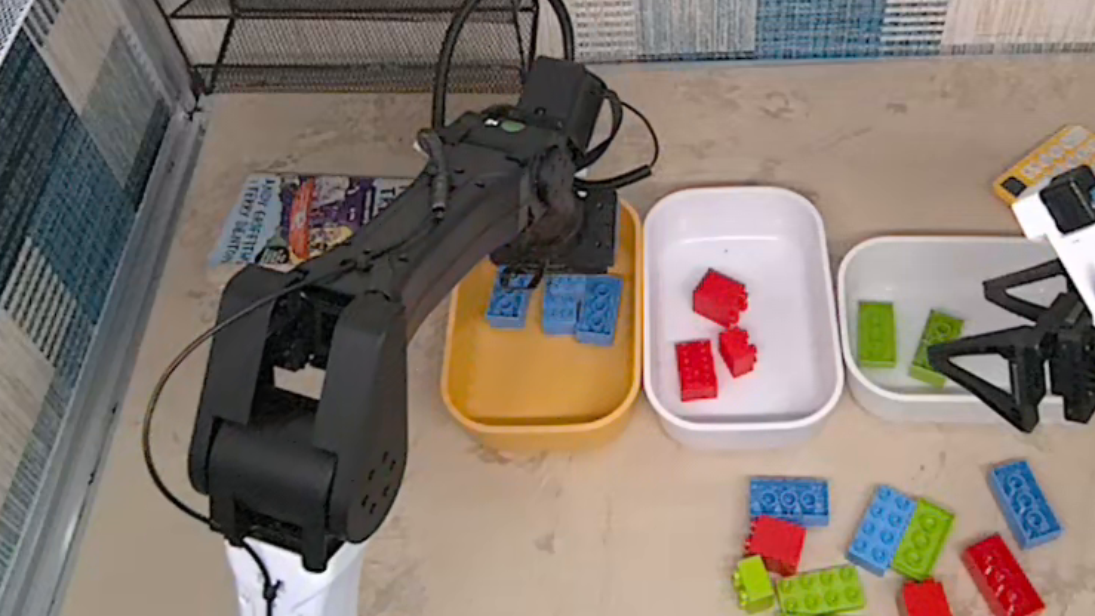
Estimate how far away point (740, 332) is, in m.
1.002
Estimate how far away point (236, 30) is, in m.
1.157
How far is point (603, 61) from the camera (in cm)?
126.3
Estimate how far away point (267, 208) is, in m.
1.085
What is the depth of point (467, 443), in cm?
94.5
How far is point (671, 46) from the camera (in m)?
1.260
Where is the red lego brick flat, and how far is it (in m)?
(698, 362), 0.979 m
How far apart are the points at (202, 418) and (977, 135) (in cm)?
85.0
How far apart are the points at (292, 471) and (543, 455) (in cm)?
41.7
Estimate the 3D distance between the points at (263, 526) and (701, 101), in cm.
72.6
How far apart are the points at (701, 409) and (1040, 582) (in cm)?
30.2
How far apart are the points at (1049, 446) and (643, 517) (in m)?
0.347
